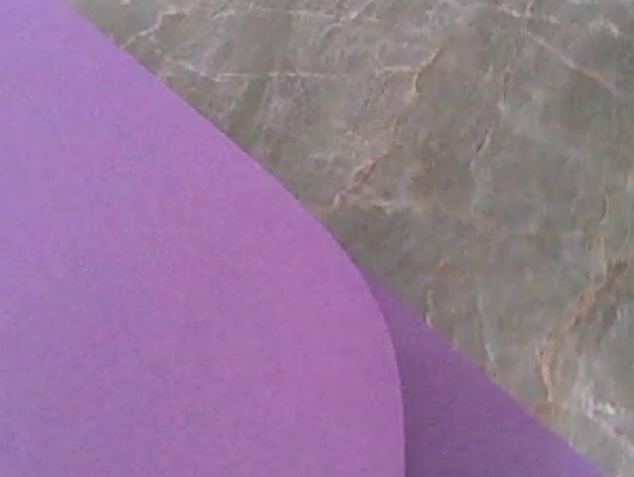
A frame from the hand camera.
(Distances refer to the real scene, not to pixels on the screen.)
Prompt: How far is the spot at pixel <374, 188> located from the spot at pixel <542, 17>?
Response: Estimated: 54 mm.

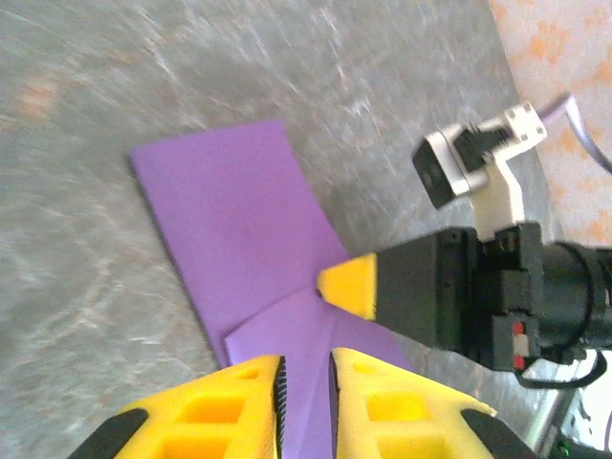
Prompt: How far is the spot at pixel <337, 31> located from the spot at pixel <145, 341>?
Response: Estimated: 253 mm.

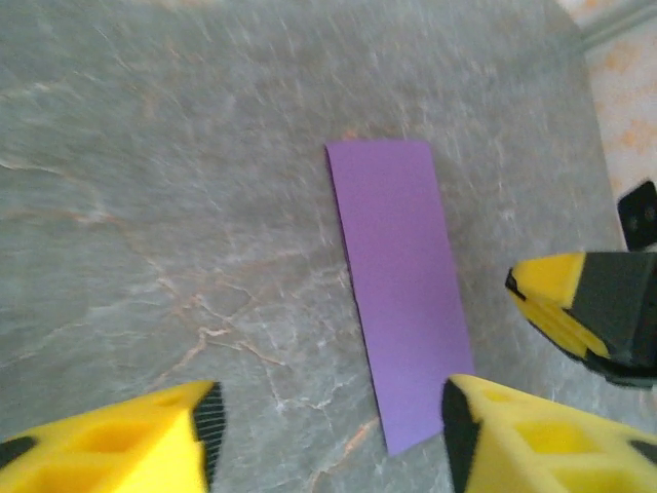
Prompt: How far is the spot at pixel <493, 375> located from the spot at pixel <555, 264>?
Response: Estimated: 129 mm.

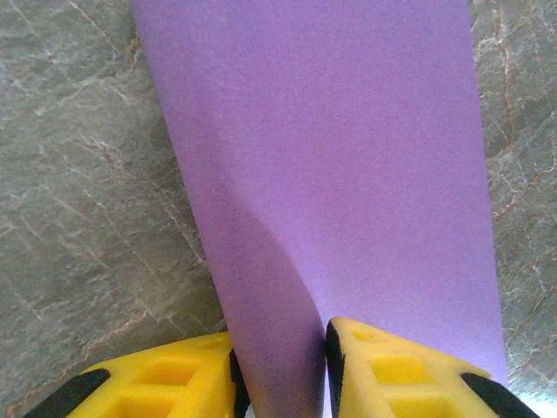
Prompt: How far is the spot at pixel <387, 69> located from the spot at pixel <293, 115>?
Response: Estimated: 30 mm.

